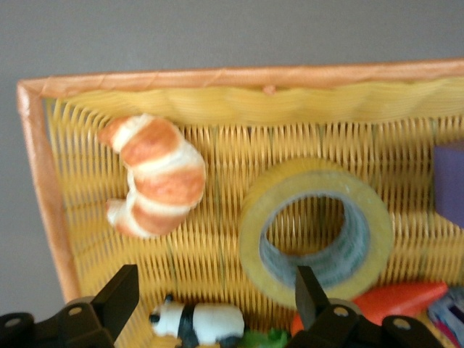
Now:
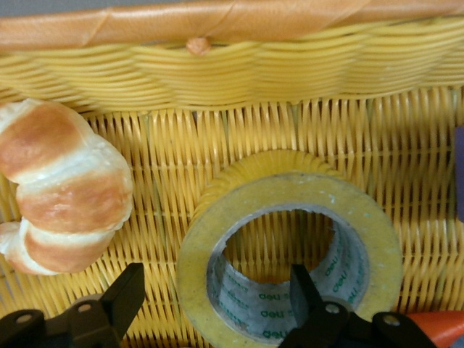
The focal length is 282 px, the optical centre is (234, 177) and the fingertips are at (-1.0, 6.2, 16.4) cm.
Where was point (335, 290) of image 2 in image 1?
[345, 257]
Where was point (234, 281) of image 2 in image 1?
[271, 251]
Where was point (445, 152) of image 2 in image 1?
[427, 164]
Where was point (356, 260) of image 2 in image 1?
[361, 233]
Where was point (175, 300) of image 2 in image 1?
[222, 267]
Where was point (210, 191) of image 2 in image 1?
[258, 184]
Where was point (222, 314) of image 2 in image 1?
[267, 268]
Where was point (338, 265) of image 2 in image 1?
[348, 240]
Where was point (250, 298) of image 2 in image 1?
[282, 263]
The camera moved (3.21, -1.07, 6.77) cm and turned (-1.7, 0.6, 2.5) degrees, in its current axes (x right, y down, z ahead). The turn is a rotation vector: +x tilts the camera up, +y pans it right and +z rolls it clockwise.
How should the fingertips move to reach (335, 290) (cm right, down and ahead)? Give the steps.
Same point in image 1: (345, 257)
Lens distortion: small
With the camera's turn undone = (345, 257) rotated by (1.7, -0.6, -2.5) degrees = (344, 243)
Disparity in y = 243 - 290 = -47 px
Pixels from centre = 243 - 177 = 66 px
Depth = (focal length * move down - pixels from centre * move ahead) / disparity = (282 * (-1.07) - 66 * 6.77) / (-47) = (-301.74 - 446.82) / (-47) = -748.56 / (-47) = 15.9 cm
Right of the camera = (x - centre x) * depth / focal length = (335 - 234) * 15.9 / 282 = 5.7 cm
Down from the camera = (y - centre y) * depth / focal length = (290 - 177) * 15.9 / 282 = 6.4 cm
Offset = (right, down, depth) - fingertips = (5.7, 6.4, 15.9) - (-1.0, 6.2, 16.4) = (6.7, 0.2, -0.5) cm
Between the fingers? no
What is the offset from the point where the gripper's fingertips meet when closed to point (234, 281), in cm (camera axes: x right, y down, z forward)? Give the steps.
Same point in image 1: (271, 251)
Lens distortion: small
With the camera's turn undone = (271, 251) rotated by (1.7, -0.6, -2.5) degrees = (271, 240)
Disparity in y = 240 - 281 = -41 px
Pixels from centre = 240 - 177 = 63 px
Depth = (focal length * move down - pixels from centre * move ahead) / disparity = (282 * (-1.07) - 63 * 6.77) / (-41) = (-301.74 - 426.51) / (-41) = -728.25 / (-41) = 17.8 cm
Right of the camera = (x - centre x) * depth / focal length = (234 - 234) * 17.8 / 282 = 0.0 cm
Down from the camera = (y - centre y) * depth / focal length = (281 - 177) * 17.8 / 282 = 6.6 cm
Offset = (right, down, depth) - fingertips = (0.0, 6.6, 17.8) - (-1.0, 6.2, 16.4) = (1.0, 0.4, 1.4) cm
Between the fingers? maybe
